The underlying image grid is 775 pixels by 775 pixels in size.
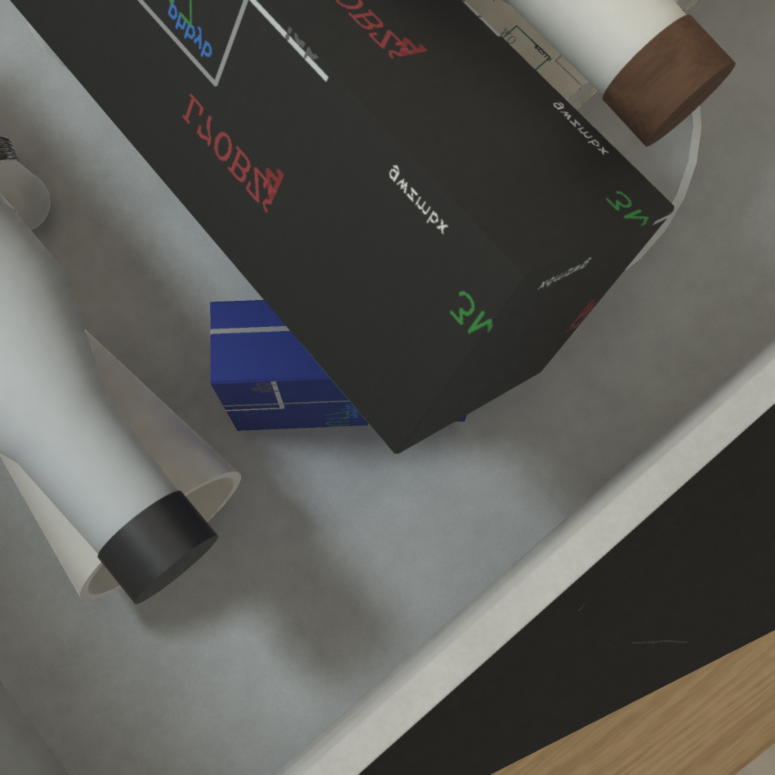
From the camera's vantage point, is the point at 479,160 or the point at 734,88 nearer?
the point at 479,160

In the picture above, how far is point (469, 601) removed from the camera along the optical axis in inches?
15.36

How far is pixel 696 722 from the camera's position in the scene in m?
0.38

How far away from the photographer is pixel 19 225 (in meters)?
0.32

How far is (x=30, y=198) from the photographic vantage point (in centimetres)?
40.5

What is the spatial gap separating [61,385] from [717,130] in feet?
0.92

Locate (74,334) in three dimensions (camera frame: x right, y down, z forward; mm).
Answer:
(-91, -15, 316)

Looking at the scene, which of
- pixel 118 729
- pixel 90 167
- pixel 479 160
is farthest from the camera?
pixel 90 167

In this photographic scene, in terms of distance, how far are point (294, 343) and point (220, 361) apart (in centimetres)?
2.4

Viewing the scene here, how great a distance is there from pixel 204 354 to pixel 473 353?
17.5 cm

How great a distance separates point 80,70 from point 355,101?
4.53 inches

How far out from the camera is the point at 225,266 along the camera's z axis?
0.42 m

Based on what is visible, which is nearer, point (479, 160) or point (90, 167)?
point (479, 160)

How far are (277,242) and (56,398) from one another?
0.08 metres

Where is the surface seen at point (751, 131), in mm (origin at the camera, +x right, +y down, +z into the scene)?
(147, -104, 438)

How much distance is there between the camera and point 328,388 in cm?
34.9

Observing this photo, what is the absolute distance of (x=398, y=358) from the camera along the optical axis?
0.915ft

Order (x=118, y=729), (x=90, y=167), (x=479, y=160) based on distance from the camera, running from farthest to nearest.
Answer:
(x=90, y=167), (x=118, y=729), (x=479, y=160)

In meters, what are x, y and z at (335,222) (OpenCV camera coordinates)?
(-0.013, -0.042, 0.277)

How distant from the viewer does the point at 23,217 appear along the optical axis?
1.332 ft

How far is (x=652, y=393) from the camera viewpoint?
0.41 metres

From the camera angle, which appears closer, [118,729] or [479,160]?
[479,160]

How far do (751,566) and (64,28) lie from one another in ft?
0.98
